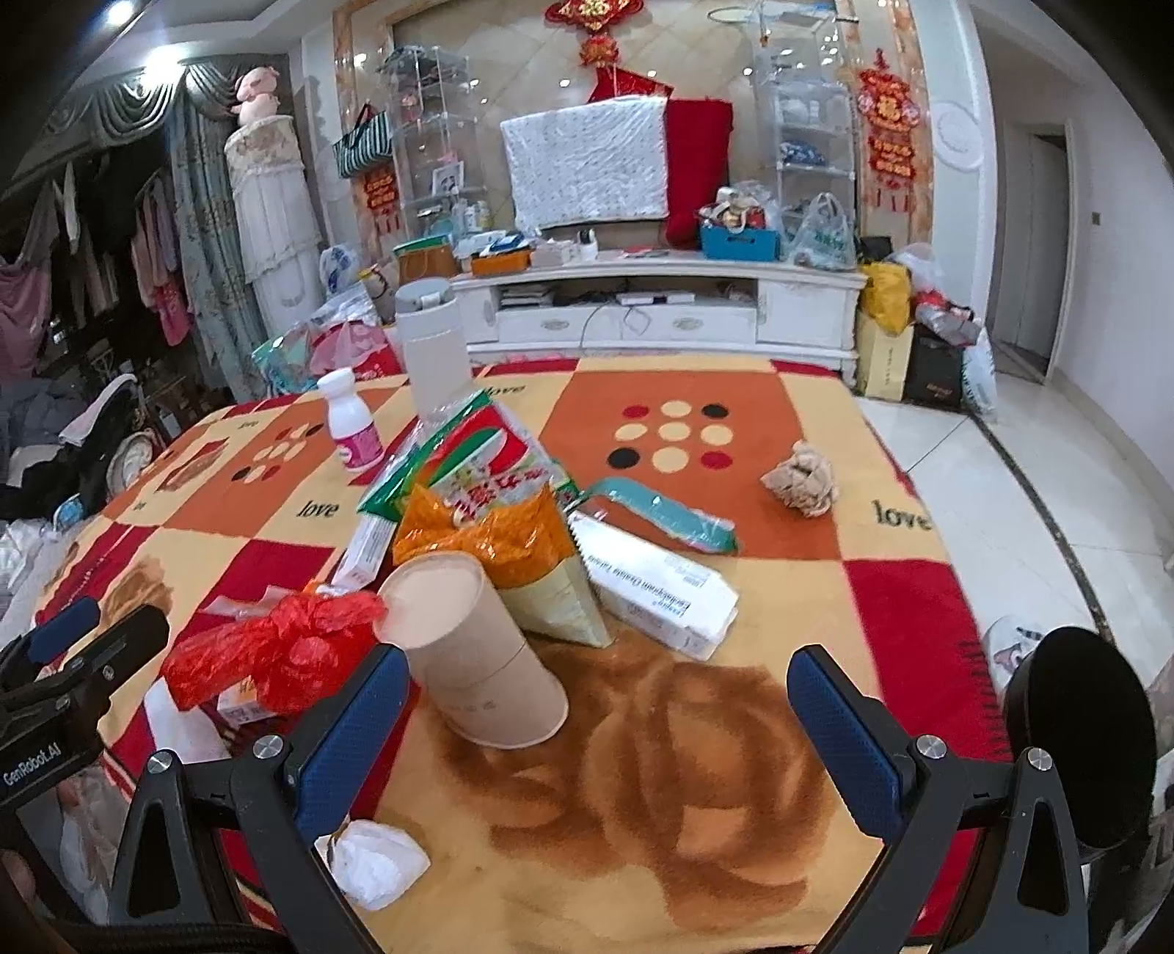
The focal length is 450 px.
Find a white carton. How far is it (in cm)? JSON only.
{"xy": [661, 588], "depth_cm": 25.5}
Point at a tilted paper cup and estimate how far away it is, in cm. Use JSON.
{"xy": [478, 646], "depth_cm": 17.5}
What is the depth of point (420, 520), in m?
0.22
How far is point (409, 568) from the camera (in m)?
0.20
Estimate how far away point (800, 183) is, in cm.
122.9
